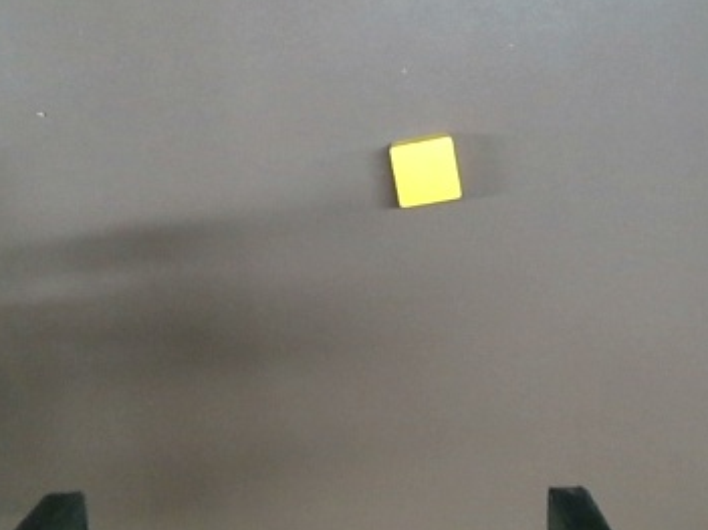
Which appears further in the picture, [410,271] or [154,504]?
[154,504]

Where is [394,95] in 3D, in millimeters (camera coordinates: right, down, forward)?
(34, -142, 644)

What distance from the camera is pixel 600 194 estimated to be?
651mm

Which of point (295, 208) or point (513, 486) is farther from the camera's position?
point (513, 486)

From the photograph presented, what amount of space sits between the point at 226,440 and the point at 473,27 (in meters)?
0.428

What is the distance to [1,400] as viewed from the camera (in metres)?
0.739

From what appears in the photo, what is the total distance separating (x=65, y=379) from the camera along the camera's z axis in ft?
2.394

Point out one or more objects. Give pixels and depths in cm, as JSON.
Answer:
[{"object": "block", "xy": [424, 170], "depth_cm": 62.2}]

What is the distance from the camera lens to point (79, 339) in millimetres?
719

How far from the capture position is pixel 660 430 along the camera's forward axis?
698 millimetres

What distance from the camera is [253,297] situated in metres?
0.696

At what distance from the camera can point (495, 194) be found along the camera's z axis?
658 mm

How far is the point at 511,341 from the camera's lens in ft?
2.259

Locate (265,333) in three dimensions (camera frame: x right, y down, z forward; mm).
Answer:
(-79, 60, 704)

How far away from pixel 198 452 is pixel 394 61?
398 mm

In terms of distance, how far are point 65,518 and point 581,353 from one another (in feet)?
1.970

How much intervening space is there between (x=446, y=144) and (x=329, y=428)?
28.3 centimetres
